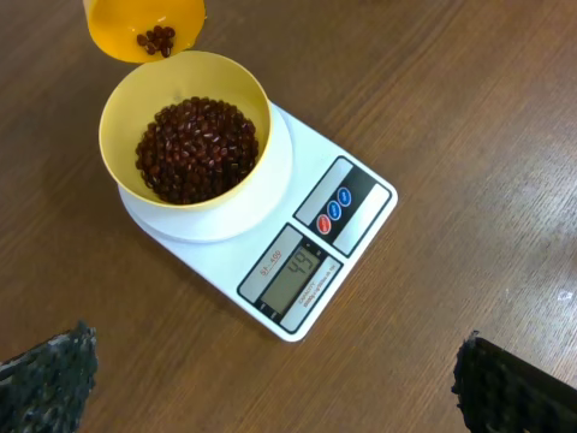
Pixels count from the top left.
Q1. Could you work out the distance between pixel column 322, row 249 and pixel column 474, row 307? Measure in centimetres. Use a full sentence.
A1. The distance separating pixel column 322, row 249 and pixel column 474, row 307 is roughly 13.2 centimetres.

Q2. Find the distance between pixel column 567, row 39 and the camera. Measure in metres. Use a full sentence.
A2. The distance from the camera to pixel column 567, row 39 is 0.392 metres.

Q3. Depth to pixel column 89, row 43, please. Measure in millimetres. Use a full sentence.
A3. The camera is separated from pixel column 89, row 43 by 391 millimetres.

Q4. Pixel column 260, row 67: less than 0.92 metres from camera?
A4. Yes

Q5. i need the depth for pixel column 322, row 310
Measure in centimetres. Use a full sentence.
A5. Along the camera's viewing axis, pixel column 322, row 310 is 31.5 centimetres out.

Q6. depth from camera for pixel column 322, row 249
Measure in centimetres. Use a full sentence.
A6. In camera coordinates, pixel column 322, row 249 has a depth of 31.1 centimetres.

